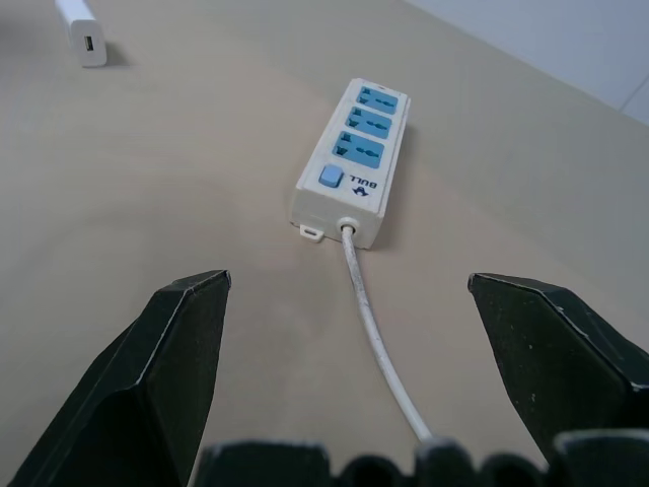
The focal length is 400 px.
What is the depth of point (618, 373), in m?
0.06
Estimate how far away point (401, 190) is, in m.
0.33
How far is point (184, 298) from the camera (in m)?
0.07
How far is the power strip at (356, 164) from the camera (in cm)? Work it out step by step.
Actual size ≈ 5.8 cm
Opposite edges: (312, 154), (393, 173)
Size in the image = √((393 - 312)² + (173 - 154)²) = 83 px
Distance from the camera = focal length × actual size / size in the image = 400 × 5.8 / 83 = 28.0 cm
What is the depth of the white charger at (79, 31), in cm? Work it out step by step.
Actual size ≈ 2.6 cm
Opposite edges: (68, 36), (100, 25)
Size in the image = √((100 - 68)² + (36 - 25)²) = 34 px
Distance from the camera = focal length × actual size / size in the image = 400 × 2.6 / 34 = 30.6 cm
